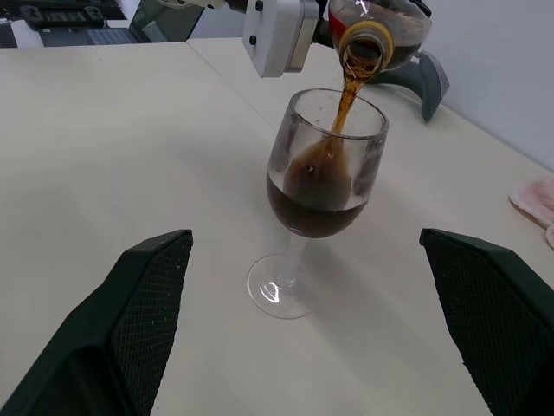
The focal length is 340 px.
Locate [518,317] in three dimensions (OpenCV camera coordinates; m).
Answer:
(0.046, 0.021, 0.063)

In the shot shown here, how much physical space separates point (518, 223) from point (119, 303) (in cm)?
51.4

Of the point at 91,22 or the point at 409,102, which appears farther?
the point at 91,22

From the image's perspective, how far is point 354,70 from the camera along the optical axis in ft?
0.64

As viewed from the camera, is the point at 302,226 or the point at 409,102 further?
the point at 409,102

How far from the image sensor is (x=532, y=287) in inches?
2.56

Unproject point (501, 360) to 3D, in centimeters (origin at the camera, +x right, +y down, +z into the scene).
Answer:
(4.6, 3.1, 6.8)

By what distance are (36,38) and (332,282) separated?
101.8cm

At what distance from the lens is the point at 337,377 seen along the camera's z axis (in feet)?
0.83

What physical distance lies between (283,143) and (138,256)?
0.453ft

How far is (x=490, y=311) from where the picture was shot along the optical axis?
72mm

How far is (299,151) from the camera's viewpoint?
19.1 cm

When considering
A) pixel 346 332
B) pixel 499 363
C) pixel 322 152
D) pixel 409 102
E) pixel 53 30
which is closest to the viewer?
pixel 499 363

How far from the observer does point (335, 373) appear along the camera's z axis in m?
0.26

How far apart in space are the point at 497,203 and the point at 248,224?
1.158ft

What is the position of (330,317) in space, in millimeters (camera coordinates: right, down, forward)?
(48, 93, 290)

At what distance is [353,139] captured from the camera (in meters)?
0.18

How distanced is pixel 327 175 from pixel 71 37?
1.03 m

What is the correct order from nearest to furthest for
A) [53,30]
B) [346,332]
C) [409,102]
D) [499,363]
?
1. [499,363]
2. [346,332]
3. [409,102]
4. [53,30]

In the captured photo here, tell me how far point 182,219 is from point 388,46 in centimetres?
23.9

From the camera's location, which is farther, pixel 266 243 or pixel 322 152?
pixel 266 243

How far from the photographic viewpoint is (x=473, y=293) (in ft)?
0.25

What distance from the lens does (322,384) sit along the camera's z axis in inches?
9.77
